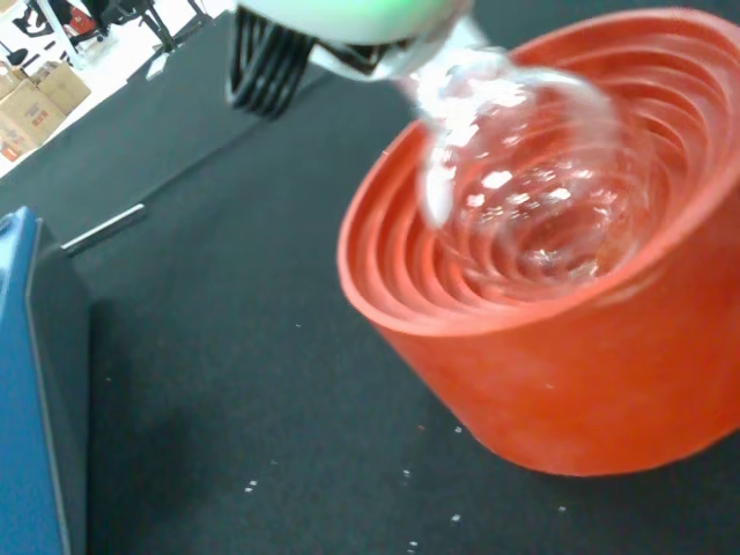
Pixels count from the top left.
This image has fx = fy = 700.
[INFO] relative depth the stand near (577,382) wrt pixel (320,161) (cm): -20.6
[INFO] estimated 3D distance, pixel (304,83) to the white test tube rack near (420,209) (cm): Can't see any white test tube rack
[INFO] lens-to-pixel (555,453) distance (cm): 14.7
